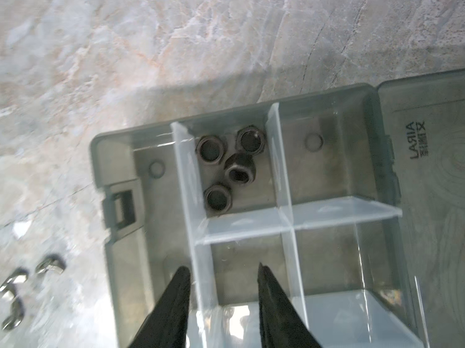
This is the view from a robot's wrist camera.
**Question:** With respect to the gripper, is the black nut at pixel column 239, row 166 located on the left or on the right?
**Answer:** Going by the photo, right.

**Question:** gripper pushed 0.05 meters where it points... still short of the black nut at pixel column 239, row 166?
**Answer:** Yes.

